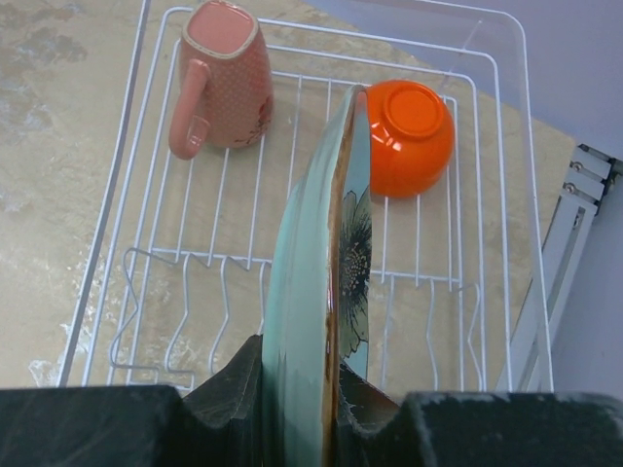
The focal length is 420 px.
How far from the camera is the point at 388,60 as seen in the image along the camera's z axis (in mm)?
466

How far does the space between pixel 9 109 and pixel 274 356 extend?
17.12 inches

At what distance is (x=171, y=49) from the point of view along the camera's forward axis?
1.438 ft

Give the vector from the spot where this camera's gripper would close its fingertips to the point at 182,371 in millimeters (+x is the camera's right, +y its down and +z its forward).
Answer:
(-101, 77, 201)

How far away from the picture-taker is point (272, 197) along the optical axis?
402mm

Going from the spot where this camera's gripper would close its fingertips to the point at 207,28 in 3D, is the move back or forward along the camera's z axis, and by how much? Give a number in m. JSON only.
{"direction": "forward", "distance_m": 0.150}

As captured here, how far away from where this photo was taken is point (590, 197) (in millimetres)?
479

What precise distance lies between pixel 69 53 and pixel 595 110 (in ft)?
1.779

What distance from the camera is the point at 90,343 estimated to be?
1.146ft

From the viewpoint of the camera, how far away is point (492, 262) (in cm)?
41.7

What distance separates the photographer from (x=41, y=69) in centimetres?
41.1

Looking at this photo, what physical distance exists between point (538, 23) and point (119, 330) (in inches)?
18.20

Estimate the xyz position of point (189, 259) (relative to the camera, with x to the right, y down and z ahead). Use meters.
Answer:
(-0.110, 0.023, 0.378)

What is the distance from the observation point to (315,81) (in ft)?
1.465

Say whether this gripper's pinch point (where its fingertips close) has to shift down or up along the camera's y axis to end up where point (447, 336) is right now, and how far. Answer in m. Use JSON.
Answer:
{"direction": "down", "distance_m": 0.056}

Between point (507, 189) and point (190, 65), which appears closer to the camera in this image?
point (190, 65)

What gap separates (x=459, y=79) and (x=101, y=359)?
455mm

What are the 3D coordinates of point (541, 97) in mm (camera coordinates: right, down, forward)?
(245, -145, 455)

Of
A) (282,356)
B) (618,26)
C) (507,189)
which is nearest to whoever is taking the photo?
(282,356)

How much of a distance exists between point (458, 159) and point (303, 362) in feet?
1.301

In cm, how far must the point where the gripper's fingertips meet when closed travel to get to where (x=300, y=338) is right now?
5.4

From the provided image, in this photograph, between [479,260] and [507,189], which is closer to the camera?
[479,260]

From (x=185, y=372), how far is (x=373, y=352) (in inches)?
6.41

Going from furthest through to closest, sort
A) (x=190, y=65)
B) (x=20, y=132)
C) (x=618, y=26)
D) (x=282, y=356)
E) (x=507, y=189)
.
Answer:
1. (x=507, y=189)
2. (x=20, y=132)
3. (x=618, y=26)
4. (x=190, y=65)
5. (x=282, y=356)

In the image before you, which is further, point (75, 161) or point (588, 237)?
point (588, 237)

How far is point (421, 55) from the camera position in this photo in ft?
1.538

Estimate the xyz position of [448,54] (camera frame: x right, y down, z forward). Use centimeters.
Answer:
(14.6, -19.1, 45.6)
